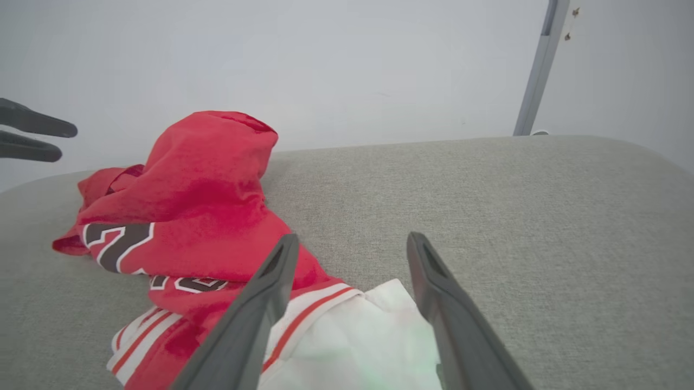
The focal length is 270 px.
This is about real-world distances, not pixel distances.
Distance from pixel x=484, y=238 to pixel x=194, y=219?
23 centimetres.
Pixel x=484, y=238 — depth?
22 centimetres.
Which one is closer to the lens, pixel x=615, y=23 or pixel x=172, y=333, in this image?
Pixel x=172, y=333.
